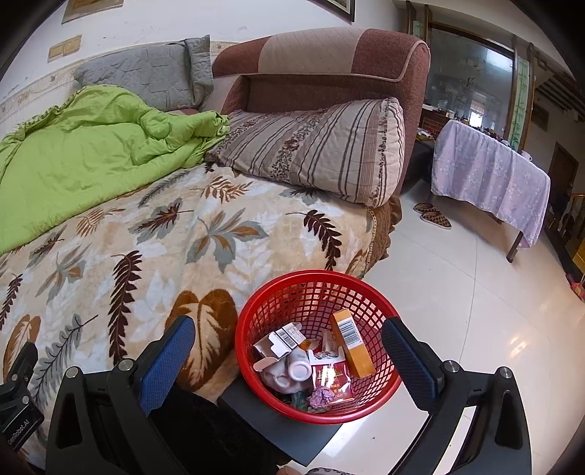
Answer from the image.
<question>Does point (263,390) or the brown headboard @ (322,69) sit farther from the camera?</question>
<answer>the brown headboard @ (322,69)</answer>
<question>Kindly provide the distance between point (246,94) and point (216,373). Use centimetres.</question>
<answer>~105.0cm</answer>
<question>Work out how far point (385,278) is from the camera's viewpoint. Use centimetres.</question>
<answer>~92.7cm</answer>
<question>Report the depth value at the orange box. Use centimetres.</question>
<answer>~28.4cm</answer>
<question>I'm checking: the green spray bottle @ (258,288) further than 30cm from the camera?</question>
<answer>no green spray bottle in view</answer>
